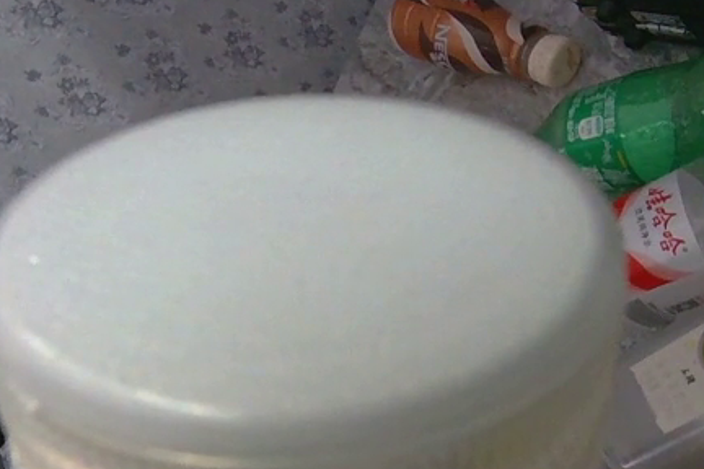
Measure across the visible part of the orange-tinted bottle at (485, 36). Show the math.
Actual size ≈ 4.8 cm
Endpoints: (474, 72), (495, 4)
Size in the image = √((495 − 474)² + (72 − 4)²) = 71 px
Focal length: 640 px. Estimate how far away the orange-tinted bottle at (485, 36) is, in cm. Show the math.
Depth = focal length × actual size / size in the image = 640 × 4.8 / 71 = 43.3 cm
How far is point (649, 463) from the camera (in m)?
0.270
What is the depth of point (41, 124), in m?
0.612
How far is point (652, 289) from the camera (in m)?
0.290
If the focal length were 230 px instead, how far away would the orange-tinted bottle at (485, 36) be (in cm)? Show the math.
Depth = focal length × actual size / size in the image = 230 × 4.8 / 71 = 15.5 cm
